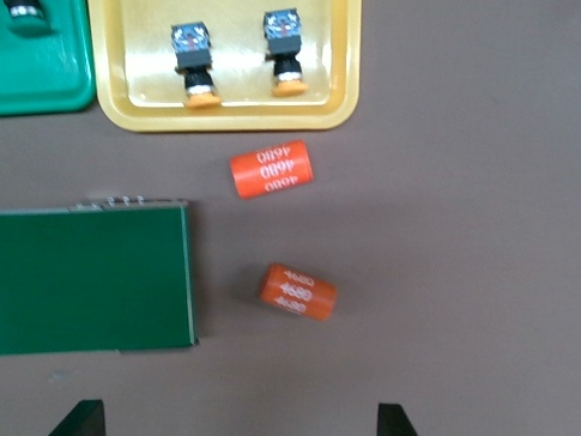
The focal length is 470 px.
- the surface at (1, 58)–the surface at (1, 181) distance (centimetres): 13
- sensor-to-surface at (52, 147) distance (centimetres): 50
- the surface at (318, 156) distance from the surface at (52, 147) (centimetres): 29
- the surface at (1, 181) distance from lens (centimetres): 50
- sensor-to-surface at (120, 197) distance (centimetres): 52
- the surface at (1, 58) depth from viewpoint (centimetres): 48
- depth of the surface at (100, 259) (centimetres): 46
